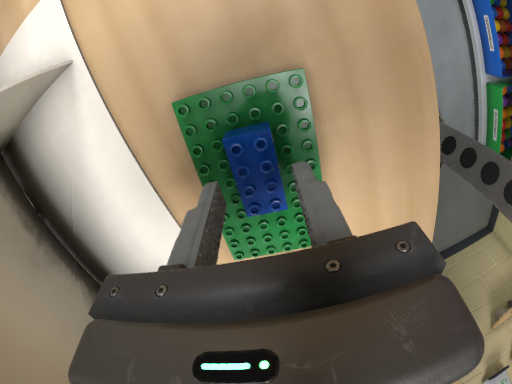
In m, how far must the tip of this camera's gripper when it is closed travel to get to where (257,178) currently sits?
0.010

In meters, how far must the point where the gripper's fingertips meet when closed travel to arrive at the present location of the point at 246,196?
0.016

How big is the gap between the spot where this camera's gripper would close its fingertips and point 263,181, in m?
0.011

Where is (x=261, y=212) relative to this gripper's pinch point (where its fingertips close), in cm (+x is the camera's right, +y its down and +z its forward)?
(0.3, 2.0, 2.4)

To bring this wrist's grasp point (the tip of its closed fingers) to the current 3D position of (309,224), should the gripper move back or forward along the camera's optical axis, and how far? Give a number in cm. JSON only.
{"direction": "back", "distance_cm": 5.8}

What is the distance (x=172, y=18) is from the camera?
0.125 metres

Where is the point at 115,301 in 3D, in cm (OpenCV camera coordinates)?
(-4.6, 3.6, 6.2)

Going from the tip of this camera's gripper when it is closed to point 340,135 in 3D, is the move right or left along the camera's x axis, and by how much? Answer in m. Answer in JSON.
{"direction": "right", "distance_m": 0.064}

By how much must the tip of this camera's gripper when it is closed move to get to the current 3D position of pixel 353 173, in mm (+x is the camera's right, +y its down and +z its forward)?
(82, -11, 35)

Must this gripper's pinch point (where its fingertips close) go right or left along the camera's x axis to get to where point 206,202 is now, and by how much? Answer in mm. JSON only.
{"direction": "left", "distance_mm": 29}

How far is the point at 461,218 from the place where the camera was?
1.350m

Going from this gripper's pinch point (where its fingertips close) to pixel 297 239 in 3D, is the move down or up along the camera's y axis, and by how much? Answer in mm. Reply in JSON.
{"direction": "down", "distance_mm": 49}

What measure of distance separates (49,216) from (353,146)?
13.57 inches

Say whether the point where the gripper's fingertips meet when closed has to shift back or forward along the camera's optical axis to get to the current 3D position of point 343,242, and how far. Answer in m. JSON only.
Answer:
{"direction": "back", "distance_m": 0.090}

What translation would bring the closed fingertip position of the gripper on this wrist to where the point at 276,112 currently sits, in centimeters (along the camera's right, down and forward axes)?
(1.3, -5.0, 0.0)

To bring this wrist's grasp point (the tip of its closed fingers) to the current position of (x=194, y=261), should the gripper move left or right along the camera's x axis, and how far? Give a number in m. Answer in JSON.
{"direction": "left", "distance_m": 0.026}

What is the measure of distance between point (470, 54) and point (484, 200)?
1184 millimetres

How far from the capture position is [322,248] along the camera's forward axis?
0.207 feet

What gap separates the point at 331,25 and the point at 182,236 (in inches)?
6.43

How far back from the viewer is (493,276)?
106.9 centimetres
